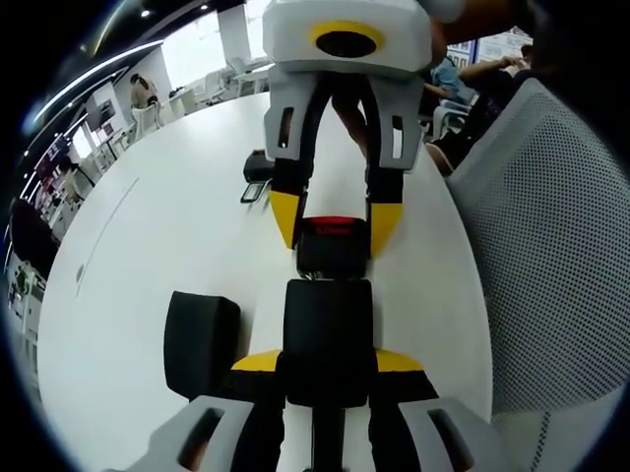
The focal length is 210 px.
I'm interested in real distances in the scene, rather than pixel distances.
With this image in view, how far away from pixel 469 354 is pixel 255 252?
196 mm

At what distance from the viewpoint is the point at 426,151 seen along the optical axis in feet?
0.84

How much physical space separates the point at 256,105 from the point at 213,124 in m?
0.12

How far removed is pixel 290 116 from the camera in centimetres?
11.9

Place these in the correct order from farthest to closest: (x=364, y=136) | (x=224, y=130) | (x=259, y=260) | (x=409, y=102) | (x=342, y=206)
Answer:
(x=224, y=130), (x=342, y=206), (x=259, y=260), (x=364, y=136), (x=409, y=102)

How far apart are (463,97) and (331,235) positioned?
1.67 m

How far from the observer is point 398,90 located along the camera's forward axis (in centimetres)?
9.2

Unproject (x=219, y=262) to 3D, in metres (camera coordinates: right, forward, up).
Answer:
(-0.095, 0.172, -0.009)

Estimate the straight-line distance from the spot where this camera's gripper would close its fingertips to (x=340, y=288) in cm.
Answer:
3.8

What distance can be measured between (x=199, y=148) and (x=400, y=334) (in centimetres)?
41.8

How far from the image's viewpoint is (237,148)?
0.28 meters

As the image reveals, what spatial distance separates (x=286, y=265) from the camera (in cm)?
16.7

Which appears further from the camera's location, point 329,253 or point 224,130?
point 224,130

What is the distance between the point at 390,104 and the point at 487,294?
189 millimetres

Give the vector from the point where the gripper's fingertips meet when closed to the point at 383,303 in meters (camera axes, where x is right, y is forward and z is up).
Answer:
(0.040, 0.031, 0.021)

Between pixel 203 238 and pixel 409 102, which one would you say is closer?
pixel 409 102

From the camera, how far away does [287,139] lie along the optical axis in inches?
5.07

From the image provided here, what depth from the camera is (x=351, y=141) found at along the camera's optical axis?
269mm

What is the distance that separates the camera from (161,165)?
29.8 centimetres

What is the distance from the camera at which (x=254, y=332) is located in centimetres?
13.9

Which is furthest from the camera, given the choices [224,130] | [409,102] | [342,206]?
[224,130]

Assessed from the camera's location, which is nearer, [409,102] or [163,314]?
[409,102]

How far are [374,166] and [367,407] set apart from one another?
0.526ft

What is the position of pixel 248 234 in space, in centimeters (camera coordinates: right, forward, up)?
(-7.1, 18.6, 1.6)

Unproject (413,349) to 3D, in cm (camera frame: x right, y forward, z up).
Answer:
(6.3, 12.6, -6.9)

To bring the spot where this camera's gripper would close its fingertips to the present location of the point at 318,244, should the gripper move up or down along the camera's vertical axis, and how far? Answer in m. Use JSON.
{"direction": "up", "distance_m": 0.064}

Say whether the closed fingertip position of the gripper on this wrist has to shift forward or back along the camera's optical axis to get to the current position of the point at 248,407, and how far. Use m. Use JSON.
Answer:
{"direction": "back", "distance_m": 0.062}
